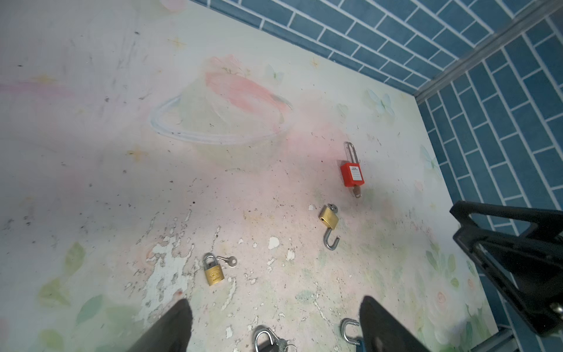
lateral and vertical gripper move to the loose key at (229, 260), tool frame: left: 2.4in, then down: 4.7in
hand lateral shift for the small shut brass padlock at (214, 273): left: 3.0in
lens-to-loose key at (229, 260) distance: 11.1in
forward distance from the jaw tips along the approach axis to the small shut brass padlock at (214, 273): 5.1in
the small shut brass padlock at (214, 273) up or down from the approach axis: down
